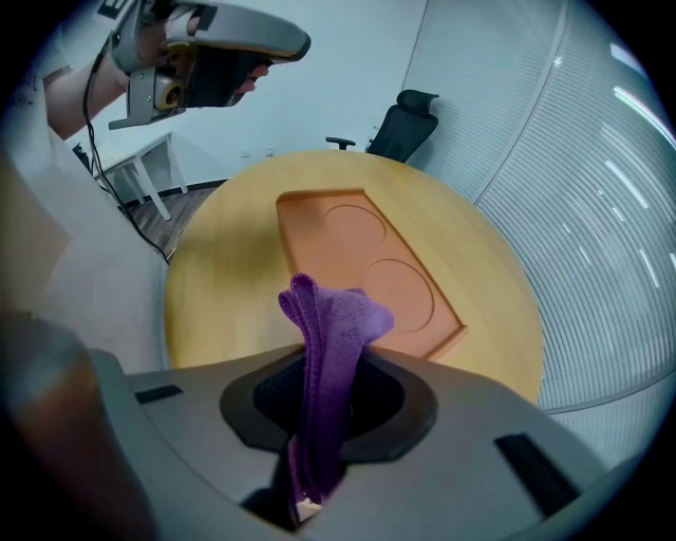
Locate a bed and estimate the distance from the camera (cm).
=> I'd need a view that shows the bed, and this one doesn't.
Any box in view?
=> yes
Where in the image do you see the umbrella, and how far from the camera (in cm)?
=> No umbrella in view, so I can't say.
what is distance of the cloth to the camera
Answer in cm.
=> 8.1 centimeters
